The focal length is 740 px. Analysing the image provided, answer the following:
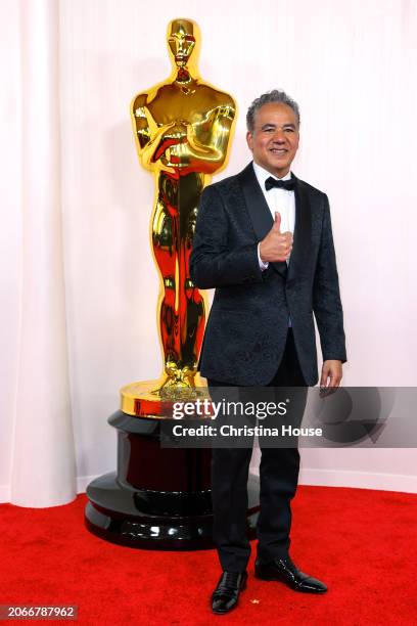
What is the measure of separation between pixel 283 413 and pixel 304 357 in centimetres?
20

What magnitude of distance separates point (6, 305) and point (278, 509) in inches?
60.3

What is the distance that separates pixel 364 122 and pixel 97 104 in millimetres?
1210

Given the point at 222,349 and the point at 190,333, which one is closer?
the point at 222,349

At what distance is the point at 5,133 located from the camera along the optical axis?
10.2ft

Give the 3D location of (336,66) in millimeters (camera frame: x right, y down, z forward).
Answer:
(589, -1128, 3412)

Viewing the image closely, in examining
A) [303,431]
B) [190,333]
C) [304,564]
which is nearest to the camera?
[304,564]

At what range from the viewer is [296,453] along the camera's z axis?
225 cm

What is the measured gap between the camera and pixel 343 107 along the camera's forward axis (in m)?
3.41

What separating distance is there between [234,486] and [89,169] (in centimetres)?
176

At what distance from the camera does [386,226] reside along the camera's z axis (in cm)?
339

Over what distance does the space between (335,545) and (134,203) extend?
173 cm

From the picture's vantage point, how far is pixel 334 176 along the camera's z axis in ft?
11.3

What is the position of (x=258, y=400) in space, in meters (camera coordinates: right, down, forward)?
(0.14, 0.25, 2.14)

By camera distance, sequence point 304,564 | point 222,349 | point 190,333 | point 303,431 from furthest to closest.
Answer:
point 303,431, point 190,333, point 304,564, point 222,349

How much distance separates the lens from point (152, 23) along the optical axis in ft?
11.1

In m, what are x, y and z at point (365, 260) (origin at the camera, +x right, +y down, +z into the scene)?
(0.73, -0.24, 3.44)

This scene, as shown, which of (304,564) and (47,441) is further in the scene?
(47,441)

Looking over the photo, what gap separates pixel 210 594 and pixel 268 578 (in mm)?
191

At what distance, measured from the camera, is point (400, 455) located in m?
3.41

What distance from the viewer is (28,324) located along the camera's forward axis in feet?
10.1

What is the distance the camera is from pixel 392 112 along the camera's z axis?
3359 millimetres

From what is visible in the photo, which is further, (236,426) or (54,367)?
(54,367)
